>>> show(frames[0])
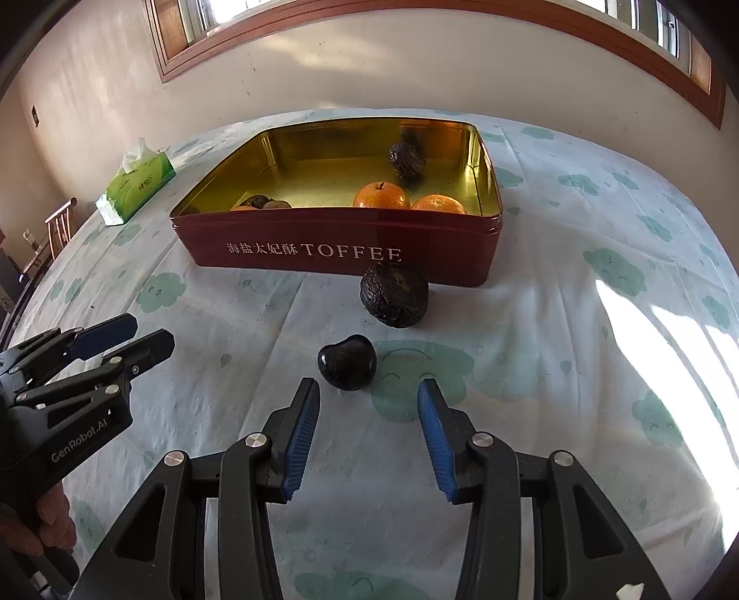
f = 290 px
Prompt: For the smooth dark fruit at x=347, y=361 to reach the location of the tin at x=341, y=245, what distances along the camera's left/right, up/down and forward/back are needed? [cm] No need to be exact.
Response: Left: 1 cm, up: 6 cm, forward: 4 cm

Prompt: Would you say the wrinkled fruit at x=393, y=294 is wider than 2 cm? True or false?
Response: True

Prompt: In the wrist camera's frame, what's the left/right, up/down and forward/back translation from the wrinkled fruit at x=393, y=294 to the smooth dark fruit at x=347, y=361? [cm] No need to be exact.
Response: Left: 2 cm, down: 3 cm, back: 1 cm

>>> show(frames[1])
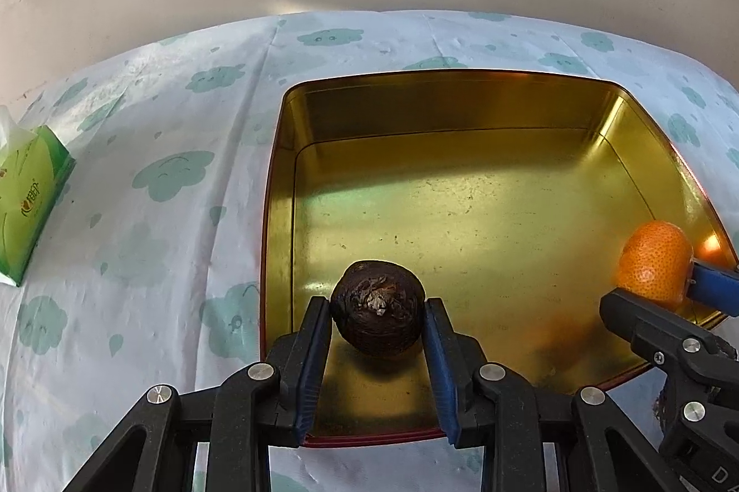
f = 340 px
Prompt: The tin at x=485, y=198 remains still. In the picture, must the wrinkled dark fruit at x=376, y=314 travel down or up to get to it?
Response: Up

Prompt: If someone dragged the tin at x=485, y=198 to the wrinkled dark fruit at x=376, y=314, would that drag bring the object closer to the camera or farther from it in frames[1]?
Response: Closer

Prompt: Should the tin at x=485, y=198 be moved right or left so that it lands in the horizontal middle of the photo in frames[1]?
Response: Left

